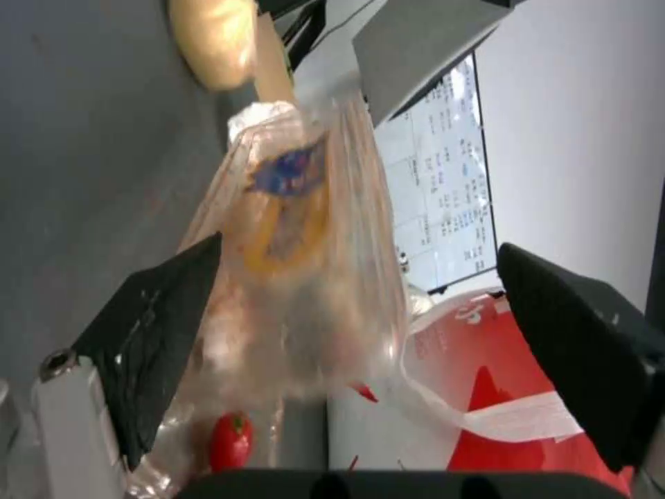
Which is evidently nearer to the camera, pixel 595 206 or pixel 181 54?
pixel 181 54

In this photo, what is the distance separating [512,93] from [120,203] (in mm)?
2856

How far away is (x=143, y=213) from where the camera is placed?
7.34 inches

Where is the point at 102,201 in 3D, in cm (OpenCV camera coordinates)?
(-11.1, -1.8, 16.2)

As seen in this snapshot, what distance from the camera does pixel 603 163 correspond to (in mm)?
2584

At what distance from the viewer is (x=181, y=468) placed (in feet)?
0.537

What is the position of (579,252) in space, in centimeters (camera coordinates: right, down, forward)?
(214.1, 0.9, 287.7)

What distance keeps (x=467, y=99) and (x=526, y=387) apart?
263.9cm

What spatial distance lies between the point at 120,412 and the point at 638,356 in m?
0.107

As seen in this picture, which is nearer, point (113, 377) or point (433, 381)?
point (113, 377)

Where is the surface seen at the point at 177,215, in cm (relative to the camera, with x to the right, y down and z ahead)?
(-10.0, -1.7, 21.7)

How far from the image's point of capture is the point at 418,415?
0.322 metres

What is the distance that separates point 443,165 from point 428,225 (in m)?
0.466

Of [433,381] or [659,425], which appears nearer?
[659,425]

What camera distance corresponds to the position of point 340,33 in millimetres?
2631

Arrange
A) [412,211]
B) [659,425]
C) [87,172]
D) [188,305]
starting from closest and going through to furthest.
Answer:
[659,425]
[188,305]
[87,172]
[412,211]

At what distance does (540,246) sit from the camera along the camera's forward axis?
289.1 centimetres

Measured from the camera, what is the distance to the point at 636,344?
0.229 feet

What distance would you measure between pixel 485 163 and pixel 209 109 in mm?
2845

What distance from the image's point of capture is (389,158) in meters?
2.860

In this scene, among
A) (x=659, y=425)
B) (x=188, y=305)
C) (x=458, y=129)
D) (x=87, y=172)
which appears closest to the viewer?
(x=659, y=425)

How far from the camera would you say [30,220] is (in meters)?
0.127

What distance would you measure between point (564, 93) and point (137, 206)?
3.011m
